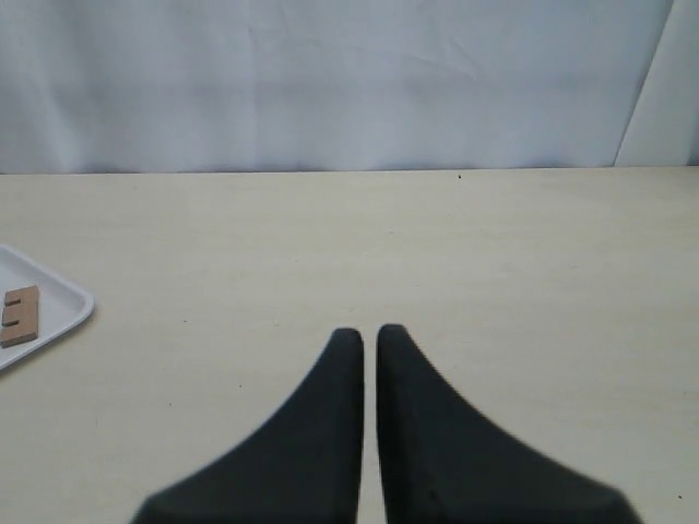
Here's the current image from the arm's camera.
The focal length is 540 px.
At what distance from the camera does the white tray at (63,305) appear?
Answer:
46.7 cm
